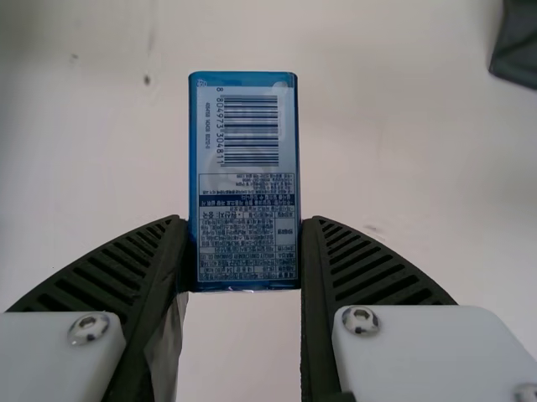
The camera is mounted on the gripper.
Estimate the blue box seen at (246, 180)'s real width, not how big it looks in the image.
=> Something like 3.9 cm.
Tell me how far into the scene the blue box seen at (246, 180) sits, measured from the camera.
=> Looks like 11.7 cm.
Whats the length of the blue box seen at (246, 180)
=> It's 7.8 cm long.
